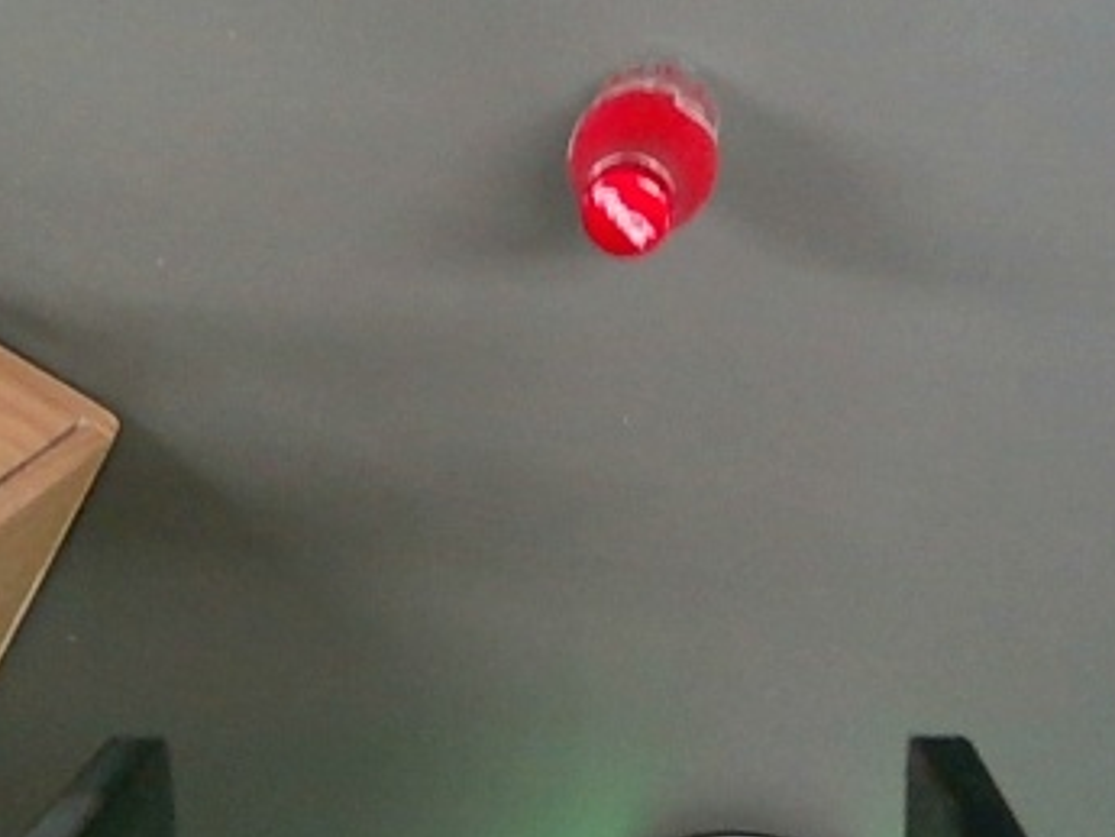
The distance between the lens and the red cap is 36 cm.
